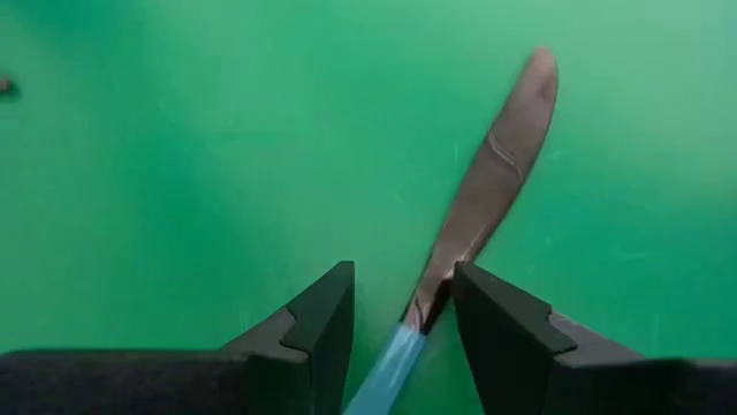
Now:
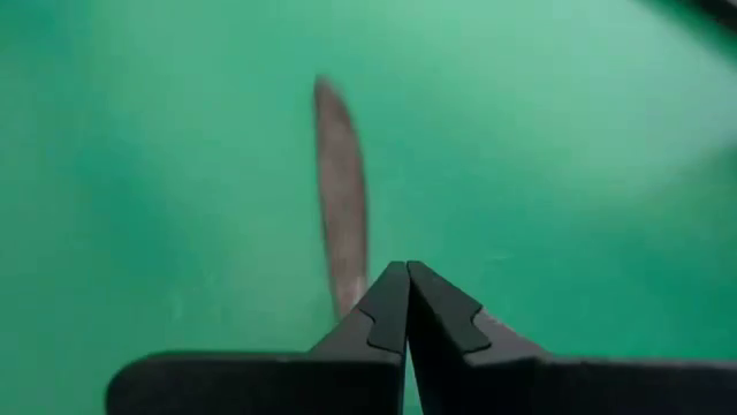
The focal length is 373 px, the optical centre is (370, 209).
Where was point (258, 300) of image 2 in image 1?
hidden
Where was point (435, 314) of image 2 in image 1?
on the gripper
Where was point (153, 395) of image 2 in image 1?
on the gripper
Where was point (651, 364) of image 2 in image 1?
on the gripper
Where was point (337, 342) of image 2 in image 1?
on the gripper
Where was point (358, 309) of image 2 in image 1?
on the gripper
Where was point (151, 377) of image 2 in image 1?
on the gripper
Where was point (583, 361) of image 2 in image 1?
on the gripper
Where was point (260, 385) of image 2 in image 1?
on the gripper
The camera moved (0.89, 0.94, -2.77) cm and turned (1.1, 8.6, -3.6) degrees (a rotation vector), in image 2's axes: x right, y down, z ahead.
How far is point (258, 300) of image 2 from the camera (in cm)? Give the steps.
Match in image 1: hidden, so can't triangulate
Estimated depth ≈ 13.1 cm
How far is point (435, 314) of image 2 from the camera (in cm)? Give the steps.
Match in image 1: it moves with the camera, so can't triangulate
Estimated depth ≈ 7.3 cm
